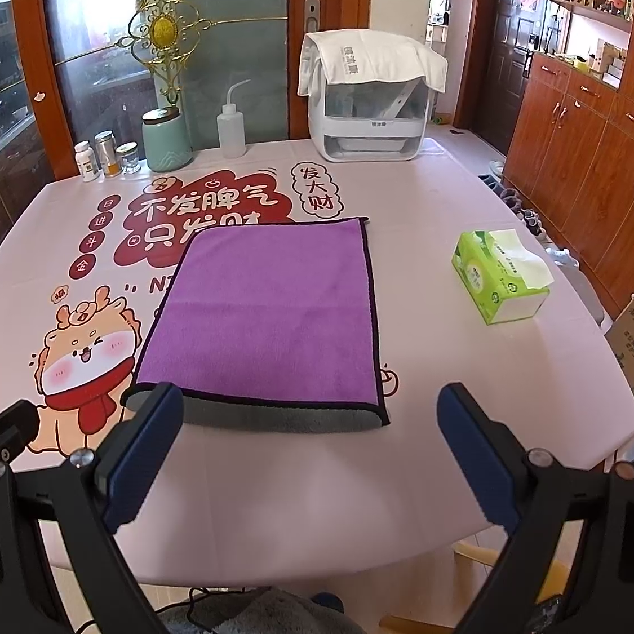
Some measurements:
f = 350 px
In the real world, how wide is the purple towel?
11.8 inches
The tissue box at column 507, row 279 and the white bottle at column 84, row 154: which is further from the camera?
The white bottle
